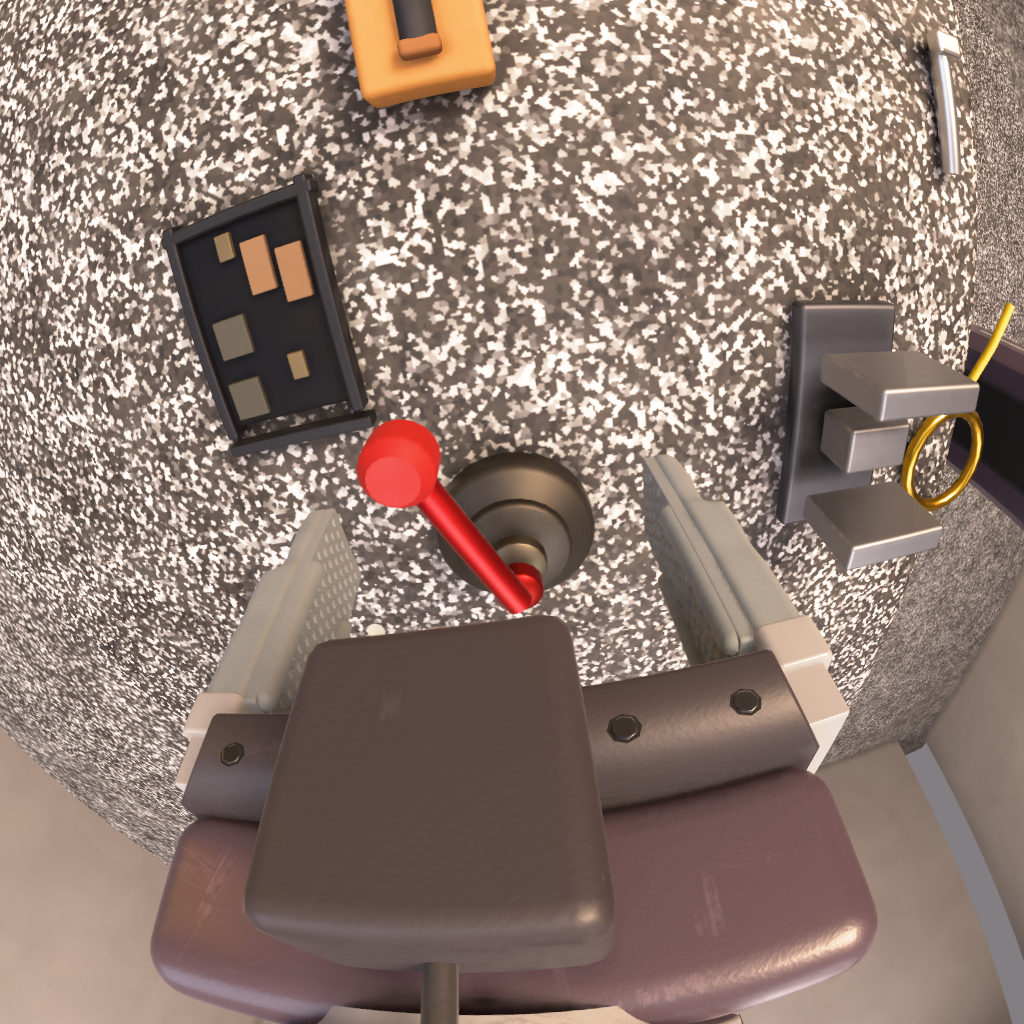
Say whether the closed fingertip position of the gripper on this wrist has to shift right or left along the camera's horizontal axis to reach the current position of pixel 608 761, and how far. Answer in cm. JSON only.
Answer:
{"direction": "right", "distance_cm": 1.9}

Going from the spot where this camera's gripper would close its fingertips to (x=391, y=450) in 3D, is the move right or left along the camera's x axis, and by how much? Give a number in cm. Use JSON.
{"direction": "left", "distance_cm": 4.3}

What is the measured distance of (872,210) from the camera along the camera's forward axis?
0.741ft

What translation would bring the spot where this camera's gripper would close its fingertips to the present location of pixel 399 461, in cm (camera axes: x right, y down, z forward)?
(-4.0, -2.3, 4.6)

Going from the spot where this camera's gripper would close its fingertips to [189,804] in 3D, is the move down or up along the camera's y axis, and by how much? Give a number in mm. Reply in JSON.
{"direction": "down", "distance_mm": 43}

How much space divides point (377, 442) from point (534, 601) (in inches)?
5.06

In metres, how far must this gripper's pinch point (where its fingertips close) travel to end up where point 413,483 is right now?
0.064

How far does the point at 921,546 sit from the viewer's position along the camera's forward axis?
24.5 cm

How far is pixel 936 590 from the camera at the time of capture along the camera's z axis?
1.515 metres

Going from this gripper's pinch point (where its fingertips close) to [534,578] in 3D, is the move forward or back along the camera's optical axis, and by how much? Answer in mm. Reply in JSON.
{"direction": "forward", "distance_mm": 119}

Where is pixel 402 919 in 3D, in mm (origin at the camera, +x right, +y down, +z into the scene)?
(-8, 30, 29)

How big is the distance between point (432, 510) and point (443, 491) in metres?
0.010

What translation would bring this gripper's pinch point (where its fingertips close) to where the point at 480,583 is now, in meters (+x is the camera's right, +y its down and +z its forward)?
(-0.015, 0.045, 0.181)

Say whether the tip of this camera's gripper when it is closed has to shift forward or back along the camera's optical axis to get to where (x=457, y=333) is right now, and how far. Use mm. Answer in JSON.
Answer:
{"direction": "forward", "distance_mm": 116}

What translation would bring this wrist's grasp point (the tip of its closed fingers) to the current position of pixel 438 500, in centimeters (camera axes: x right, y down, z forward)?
(-2.7, -0.8, 7.4)

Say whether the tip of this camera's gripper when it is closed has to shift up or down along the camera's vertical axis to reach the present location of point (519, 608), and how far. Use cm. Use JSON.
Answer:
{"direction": "down", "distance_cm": 4.8}

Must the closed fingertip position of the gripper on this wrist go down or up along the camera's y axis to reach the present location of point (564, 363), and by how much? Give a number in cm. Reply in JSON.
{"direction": "up", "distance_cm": 8.8}

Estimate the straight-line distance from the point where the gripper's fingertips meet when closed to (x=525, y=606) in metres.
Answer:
0.121

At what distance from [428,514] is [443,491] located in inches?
0.50

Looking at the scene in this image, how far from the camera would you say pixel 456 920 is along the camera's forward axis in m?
0.029
